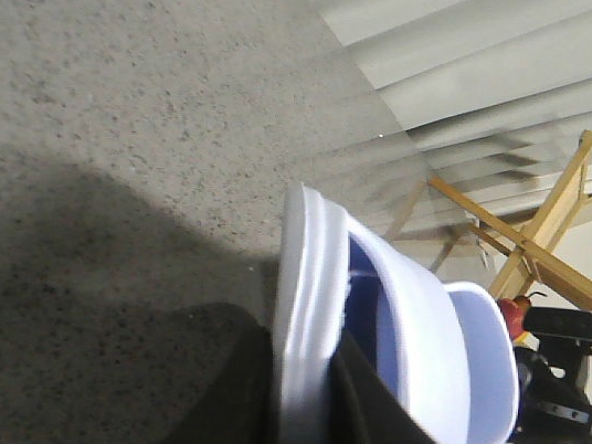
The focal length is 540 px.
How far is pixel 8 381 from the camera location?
0.166 m

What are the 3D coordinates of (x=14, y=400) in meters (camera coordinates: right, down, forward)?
(-0.084, 0.054, 0.166)

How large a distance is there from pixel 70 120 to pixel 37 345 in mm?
85

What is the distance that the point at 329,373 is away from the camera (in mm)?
97

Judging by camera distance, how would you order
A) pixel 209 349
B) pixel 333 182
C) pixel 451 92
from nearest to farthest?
1. pixel 209 349
2. pixel 333 182
3. pixel 451 92

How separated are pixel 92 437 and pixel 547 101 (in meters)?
0.845

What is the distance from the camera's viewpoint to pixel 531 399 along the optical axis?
410 mm

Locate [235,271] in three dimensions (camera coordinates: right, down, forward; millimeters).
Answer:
(-33, 27, 302)

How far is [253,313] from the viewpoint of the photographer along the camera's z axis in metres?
0.311

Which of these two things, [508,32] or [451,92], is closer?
[508,32]

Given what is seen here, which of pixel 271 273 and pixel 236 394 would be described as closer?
pixel 236 394

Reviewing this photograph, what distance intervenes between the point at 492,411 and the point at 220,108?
216mm

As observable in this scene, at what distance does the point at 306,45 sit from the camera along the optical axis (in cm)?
49.9

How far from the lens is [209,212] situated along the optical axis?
0.289 m

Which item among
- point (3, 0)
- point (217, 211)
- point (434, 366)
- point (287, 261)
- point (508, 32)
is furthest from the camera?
point (508, 32)

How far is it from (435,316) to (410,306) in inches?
0.75

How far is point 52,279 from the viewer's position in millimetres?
188

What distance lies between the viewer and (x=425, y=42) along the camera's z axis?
2.115ft

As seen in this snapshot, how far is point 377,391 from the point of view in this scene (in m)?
0.088

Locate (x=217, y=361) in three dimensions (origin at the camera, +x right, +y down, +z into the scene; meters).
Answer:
(-0.039, 0.068, 0.268)

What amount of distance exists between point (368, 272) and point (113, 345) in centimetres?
10.4

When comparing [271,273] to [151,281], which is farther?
[271,273]
